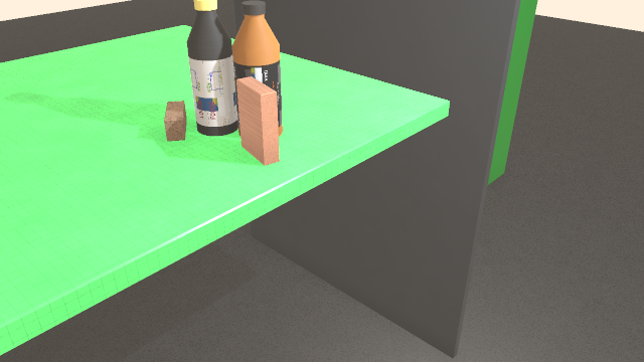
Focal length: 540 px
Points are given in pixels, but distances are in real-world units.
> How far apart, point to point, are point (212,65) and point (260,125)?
12.3cm.
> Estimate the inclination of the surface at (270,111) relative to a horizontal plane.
90 deg.
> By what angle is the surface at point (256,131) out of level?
90 deg.
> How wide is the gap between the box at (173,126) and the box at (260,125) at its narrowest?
8.5cm.
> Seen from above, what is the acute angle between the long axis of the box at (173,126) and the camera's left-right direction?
79 deg.
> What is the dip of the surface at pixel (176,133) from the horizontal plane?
90 deg.
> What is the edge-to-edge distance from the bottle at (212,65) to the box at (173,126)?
1.6cm.
